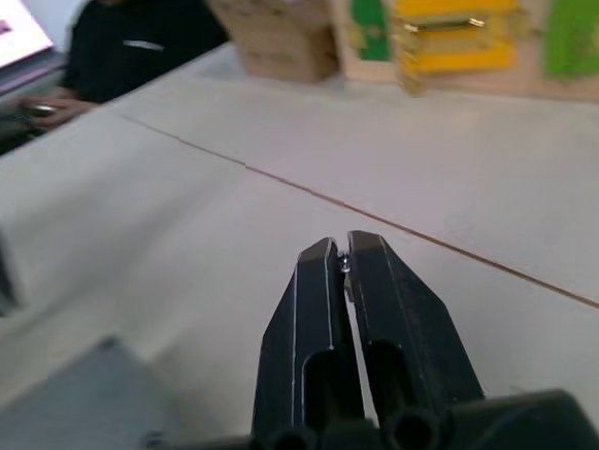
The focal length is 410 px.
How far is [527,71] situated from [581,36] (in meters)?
0.049

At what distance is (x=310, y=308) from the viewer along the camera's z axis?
7.2 cm

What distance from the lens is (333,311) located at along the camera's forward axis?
2.77 inches

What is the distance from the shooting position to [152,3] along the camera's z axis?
0.888 metres

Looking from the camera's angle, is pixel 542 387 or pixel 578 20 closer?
pixel 542 387

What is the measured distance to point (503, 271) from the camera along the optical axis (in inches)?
8.81

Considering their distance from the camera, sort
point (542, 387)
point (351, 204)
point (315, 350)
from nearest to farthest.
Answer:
point (315, 350), point (542, 387), point (351, 204)

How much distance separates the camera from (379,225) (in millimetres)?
266

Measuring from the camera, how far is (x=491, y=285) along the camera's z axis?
0.714 ft

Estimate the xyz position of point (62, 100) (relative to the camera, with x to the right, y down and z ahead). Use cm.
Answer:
(-51.6, -27.1, 88.9)

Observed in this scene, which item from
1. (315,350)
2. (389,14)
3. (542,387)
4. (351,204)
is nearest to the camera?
(315,350)

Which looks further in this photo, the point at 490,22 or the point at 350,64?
the point at 350,64

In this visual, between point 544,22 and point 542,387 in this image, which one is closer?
point 542,387

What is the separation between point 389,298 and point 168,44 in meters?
0.982

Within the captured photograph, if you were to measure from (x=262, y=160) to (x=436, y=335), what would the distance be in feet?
0.995

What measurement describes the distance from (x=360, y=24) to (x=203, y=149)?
212mm

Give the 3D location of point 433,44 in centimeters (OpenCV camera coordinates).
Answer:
(12.3, -16.5, 36.6)

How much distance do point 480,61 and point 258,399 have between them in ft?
1.234

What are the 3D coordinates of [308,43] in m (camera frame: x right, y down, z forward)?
(0.011, -0.213, 0.475)

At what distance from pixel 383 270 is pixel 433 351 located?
1.8 centimetres

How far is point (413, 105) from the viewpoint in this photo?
1.298ft

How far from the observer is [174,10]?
89.5 cm

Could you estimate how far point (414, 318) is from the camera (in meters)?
0.065
